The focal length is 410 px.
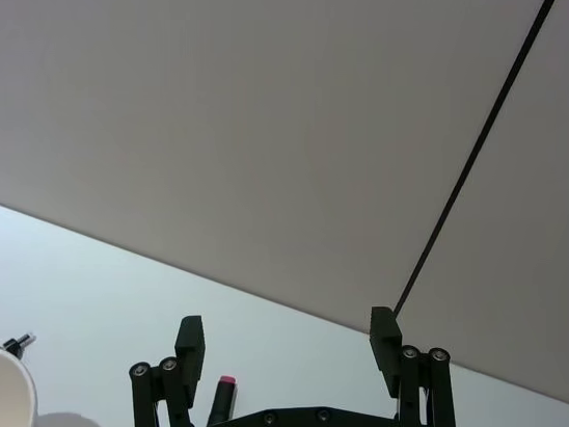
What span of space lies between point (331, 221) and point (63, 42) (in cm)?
22.2

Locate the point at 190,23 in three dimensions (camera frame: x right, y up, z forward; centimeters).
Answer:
(-5.4, 11.0, 23.2)

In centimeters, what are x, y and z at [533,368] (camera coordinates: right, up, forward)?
(19.2, -11.9, 31.9)

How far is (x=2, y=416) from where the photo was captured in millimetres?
211

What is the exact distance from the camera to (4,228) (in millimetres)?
408

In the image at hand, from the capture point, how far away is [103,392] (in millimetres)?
315

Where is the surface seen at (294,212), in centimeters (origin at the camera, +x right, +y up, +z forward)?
(0.7, 0.1, 29.8)

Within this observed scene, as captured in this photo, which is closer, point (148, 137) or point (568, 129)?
point (568, 129)

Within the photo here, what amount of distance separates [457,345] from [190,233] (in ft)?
0.787

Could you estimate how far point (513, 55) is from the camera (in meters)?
0.187

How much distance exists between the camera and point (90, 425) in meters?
0.297

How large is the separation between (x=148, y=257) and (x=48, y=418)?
156 millimetres

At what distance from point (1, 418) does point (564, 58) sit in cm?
32.5

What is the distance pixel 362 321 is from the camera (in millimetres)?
351

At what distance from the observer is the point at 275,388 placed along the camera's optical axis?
32.5 cm

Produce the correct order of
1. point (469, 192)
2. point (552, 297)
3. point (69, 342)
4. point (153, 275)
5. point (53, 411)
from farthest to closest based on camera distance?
point (153, 275) → point (69, 342) → point (53, 411) → point (552, 297) → point (469, 192)

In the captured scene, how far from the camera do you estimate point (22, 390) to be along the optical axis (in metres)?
0.201

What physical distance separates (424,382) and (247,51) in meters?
0.188

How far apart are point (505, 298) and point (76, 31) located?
34.0cm

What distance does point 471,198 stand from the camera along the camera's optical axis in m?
0.242

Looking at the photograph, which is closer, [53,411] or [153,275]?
[53,411]

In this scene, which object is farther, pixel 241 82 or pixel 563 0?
pixel 241 82

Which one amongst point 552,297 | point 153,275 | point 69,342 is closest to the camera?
point 552,297
